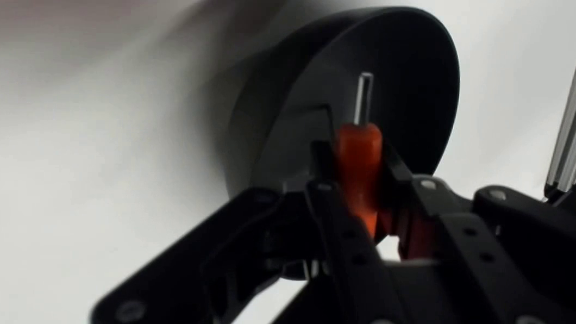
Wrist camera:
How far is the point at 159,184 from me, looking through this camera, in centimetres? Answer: 21
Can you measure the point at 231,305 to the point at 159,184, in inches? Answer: 5
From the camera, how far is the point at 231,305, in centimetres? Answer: 10
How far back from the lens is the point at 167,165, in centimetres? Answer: 21
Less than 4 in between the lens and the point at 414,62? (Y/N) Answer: N.
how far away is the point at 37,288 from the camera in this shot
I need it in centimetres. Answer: 20
